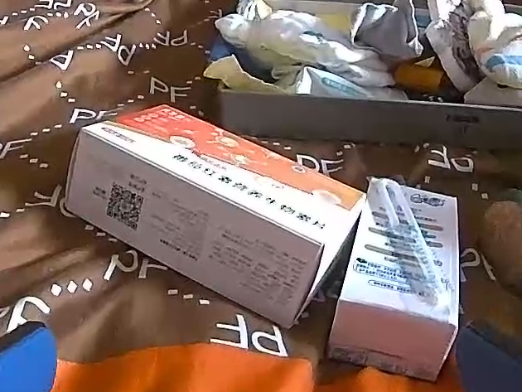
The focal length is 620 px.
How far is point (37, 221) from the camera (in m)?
0.28
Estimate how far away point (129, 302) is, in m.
0.25
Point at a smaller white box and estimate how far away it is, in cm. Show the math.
Pixel: (402, 280)
Edges: (347, 265), (460, 293)
Size in the image = √((460 - 347)² + (293 - 265)²) = 116 px
Actual size ≈ 5.3 cm
Distance = focal length × actual size / size in the image = 620 × 5.3 / 116 = 28.3 cm
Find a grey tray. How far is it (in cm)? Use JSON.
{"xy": [383, 116], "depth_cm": 41.4}
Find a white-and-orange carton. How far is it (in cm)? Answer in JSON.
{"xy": [207, 210], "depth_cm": 26.7}
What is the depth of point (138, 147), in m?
0.28
